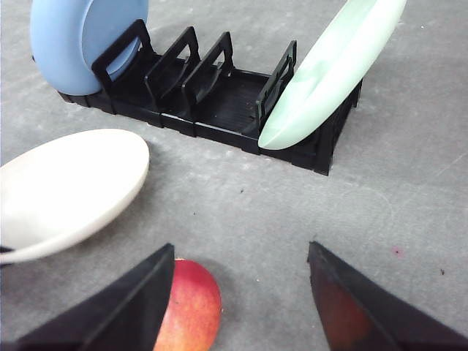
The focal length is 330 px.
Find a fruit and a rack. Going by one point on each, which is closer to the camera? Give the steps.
Fruit: pixel (192, 317), depth ~ 23.0 cm
Rack: pixel (195, 96), depth ~ 38.2 cm
Compare the depths: 23.0 < 38.2
Closer: fruit
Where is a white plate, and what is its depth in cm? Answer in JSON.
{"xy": [66, 188], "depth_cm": 38.4}
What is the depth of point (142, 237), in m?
0.341
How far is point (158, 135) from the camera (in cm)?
42.4
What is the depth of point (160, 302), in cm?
10.6
